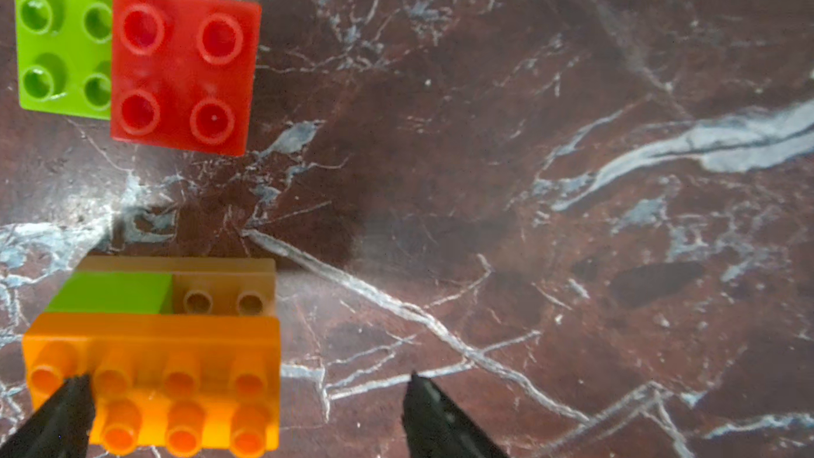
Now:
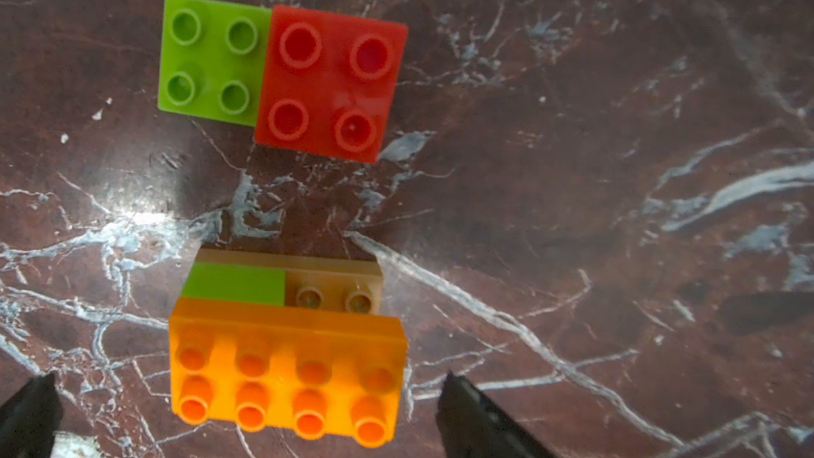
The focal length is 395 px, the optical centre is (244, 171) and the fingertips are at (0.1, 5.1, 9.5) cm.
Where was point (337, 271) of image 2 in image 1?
[227, 271]
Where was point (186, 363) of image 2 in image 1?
[41, 386]
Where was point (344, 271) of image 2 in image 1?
[234, 271]
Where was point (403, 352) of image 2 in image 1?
[279, 354]
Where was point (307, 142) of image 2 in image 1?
[161, 136]
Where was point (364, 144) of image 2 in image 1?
[223, 135]
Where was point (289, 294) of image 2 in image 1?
[175, 299]
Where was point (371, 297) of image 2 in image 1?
[263, 296]
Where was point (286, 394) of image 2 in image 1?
[157, 410]
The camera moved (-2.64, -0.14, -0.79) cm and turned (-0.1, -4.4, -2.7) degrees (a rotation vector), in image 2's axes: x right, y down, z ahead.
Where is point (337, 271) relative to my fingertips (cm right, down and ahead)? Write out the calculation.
Match in image 1: (227, 271)
Lens distortion: small
Corrected for the turn = (227, 271) rotated by (0.1, 4.4, 2.7) degrees = (253, 270)
Shift in x = 253 - 337 = -84 px
Pixels from centre = 253 - 244 = 9 px
Depth = (focal length * move right - pixels from centre * move ahead) / shift = (395 * (-2.64) - 9 * (-0.79)) / (-84) = (-1042.8 - (-7.11)) / (-84) = -1035.69 / (-84) = 12.3 cm
Right of the camera ~ 2.9 cm
Down from the camera ~ 2.9 cm
From the fingertips = (right, down, depth) - fingertips = (2.9, 2.9, 12.3) - (0.1, 5.1, 9.5) = (2.8, -2.2, 2.8) cm
Between the fingers? no
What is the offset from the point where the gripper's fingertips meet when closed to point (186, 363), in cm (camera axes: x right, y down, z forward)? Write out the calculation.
Match in image 1: (41, 386)
Lens distortion: small
Corrected for the turn = (41, 386) rotated by (0.1, 4.4, 2.7) degrees = (69, 369)
Shift in x = 69 - 186 = -117 px
Pixels from centre = 69 - 244 = -175 px
Depth = (focal length * move right - pixels from centre * move ahead) / shift = (395 * (-2.64) - (-175) * (-0.79)) / (-117) = (-1042.8 - 138.25) / (-117) = -1181.05 / (-117) = 10.1 cm
Right of the camera ~ -1.5 cm
Down from the camera ~ 4.6 cm
From the fingertips = (right, down, depth) - fingertips = (-1.5, 4.6, 10.1) - (0.1, 5.1, 9.5) = (-1.6, -0.5, 0.6) cm
Between the fingers? maybe
